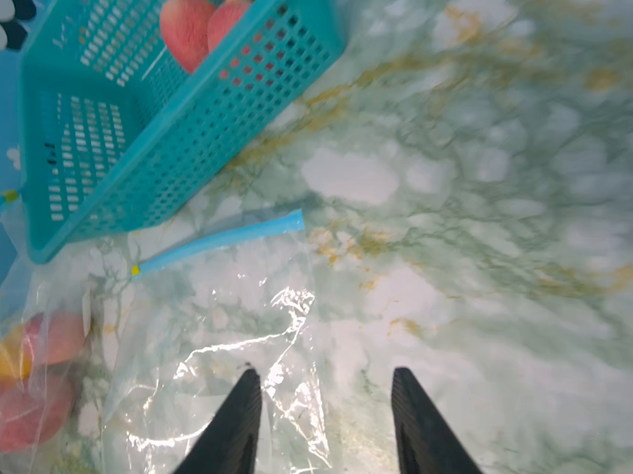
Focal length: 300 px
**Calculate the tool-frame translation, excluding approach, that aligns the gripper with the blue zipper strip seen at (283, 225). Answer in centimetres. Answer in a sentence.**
To center the blue zipper strip seen at (283, 225) on the tool axis, the gripper moves 3.0 centimetres left and 3.4 centimetres down.

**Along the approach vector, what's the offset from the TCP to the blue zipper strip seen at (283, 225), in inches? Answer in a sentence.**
In the pointing direction, the distance still to close between the jaws and the blue zipper strip seen at (283, 225) is 6.3 inches.

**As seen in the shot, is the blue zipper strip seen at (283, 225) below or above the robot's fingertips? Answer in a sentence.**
The blue zipper strip seen at (283, 225) appears above the robot's fingertips in the shot.

